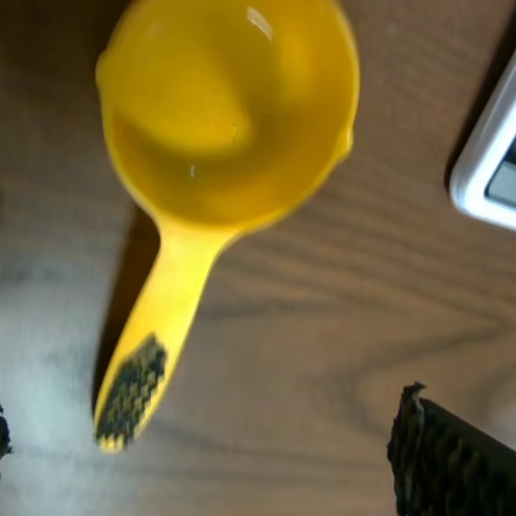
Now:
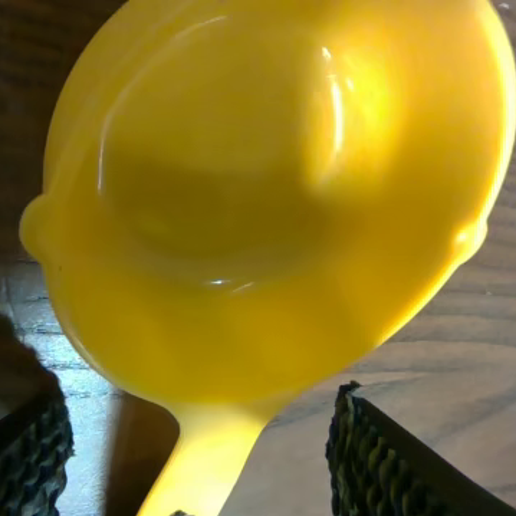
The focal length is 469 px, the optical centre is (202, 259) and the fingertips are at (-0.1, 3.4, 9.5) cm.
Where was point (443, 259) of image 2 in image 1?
[333, 149]
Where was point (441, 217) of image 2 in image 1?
[333, 123]
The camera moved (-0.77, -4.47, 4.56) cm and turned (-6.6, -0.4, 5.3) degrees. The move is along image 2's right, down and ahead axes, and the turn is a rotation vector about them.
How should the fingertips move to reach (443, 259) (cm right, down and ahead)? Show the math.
In image 1: (333, 149)
Lens distortion: small
Without the rotation = (333, 149) rotated by (6.6, 0.4, -5.3) degrees = (328, 77)
Shift in y = 77 − 259 = -182 px
Pixels from centre = 77 − 259 = -182 px
Depth = (focal length × move down − pixels from centre × move ahead) ÷ shift = (469 × (-4.47) − (-182) × 4.56) ÷ (-182) = (-2096.43 − (-829.92)) ÷ (-182) = -1266.51 ÷ (-182) = 7.0 cm
Right of the camera = (x − centre x) × depth ÷ focal length = (443 − 202) × 7.0 ÷ 469 = 3.6 cm
Down from the camera = (y − centre y) × depth ÷ focal length = (259 − 259) × 7.0 ÷ 469 = 0.0 cm
Offset = (right, down, depth) − fingertips = (3.6, 0.0, 7.0) − (-0.1, 3.4, 9.5) = (3.7, -3.4, -2.5) cm
Would closing now pinch that exact spot? no
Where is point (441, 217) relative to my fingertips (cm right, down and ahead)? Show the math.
In image 1: (333, 123)
Lens distortion: small
Without the rotation = (333, 123) rotated by (6.6, 0.4, -5.3) degrees = (326, 49)
Shift in y = 49 − 217 = -168 px
Pixels from centre = 49 − 259 = -210 px
Depth = (focal length × move down − pixels from centre × move ahead) ÷ shift = (469 × (-4.47) − (-210) × 4.56) ÷ (-168) = (-2096.43 − (-957.6)) ÷ (-168) = -1138.83 ÷ (-168) = 6.8 cm
Right of the camera = (x − centre x) × depth ÷ focal length = (441 − 202) × 6.8 ÷ 469 = 3.5 cm
Down from the camera = (y − centre y) × depth ÷ focal length = (217 − 259) × 6.8 ÷ 469 = -0.6 cm
Offset = (right, down, depth) − fingertips = (3.5, -0.6, 6.8) − (-0.1, 3.4, 9.5) = (3.6, -4.0, -2.7) cm
Would closing now pinch that exact spot? no
